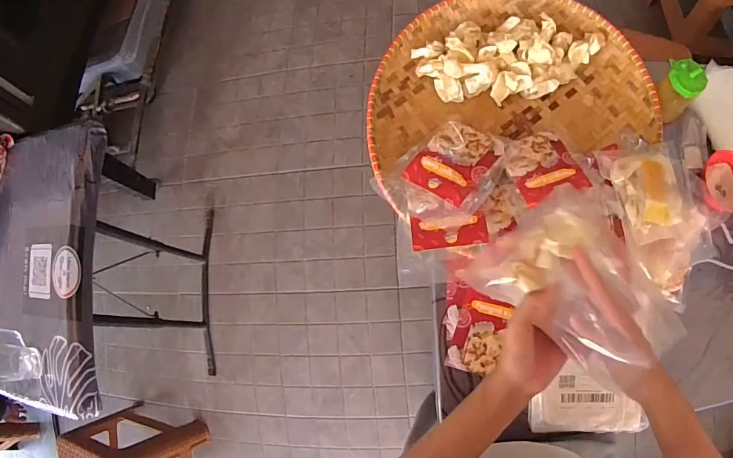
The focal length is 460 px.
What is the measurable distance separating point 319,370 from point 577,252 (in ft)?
3.76

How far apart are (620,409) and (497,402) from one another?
0.833 ft

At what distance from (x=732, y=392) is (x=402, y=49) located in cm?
77.2

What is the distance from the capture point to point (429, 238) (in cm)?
58.2

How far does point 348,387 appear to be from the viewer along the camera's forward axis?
4.449 ft

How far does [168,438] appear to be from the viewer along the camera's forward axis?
4.359 feet

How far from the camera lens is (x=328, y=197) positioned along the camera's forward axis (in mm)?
1508

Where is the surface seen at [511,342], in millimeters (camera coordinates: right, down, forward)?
(128, 105, 389)

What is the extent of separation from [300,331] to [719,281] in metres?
1.16

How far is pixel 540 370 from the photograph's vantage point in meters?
0.39

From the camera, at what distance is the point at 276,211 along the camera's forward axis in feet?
4.98

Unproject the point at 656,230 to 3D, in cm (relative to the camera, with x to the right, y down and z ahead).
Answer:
(37.6, 0.6, 51.0)

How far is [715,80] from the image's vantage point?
573mm

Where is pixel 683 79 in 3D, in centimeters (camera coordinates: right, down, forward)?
(44.5, -21.7, 51.1)

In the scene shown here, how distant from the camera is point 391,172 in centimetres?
64.1

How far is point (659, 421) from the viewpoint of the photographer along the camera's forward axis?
30.6cm

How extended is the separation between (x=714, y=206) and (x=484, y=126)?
39.1 cm
